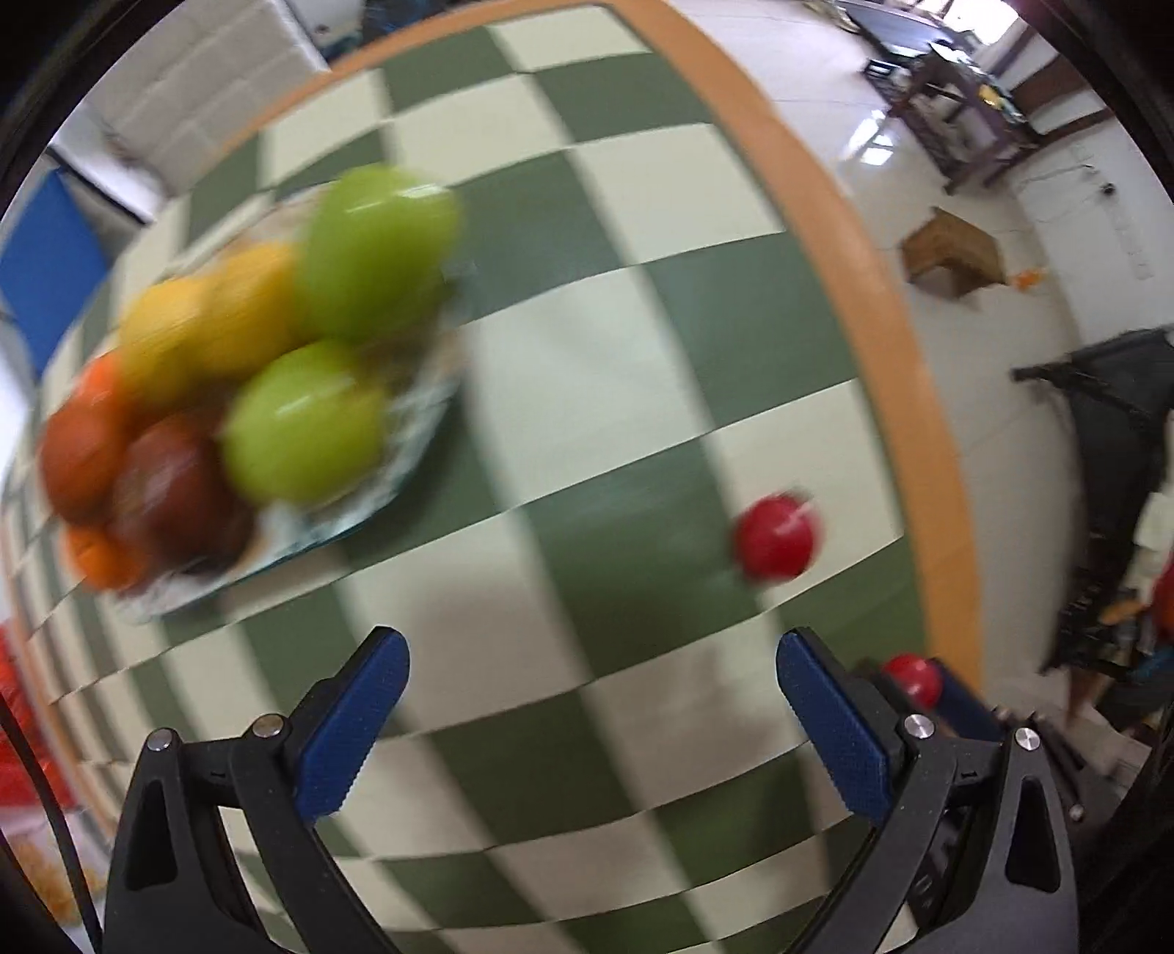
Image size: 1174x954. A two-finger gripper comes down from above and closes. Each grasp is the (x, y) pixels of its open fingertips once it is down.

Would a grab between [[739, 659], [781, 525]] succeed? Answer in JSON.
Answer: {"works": false, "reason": "finger_hits_object"}

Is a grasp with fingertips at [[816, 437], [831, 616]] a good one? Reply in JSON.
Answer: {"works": false, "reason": "misses"}

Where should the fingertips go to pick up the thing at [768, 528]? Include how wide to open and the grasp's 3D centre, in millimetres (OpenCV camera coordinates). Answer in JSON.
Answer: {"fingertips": [[747, 604], [783, 465]], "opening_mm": 57, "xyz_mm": [70, 15, 169]}

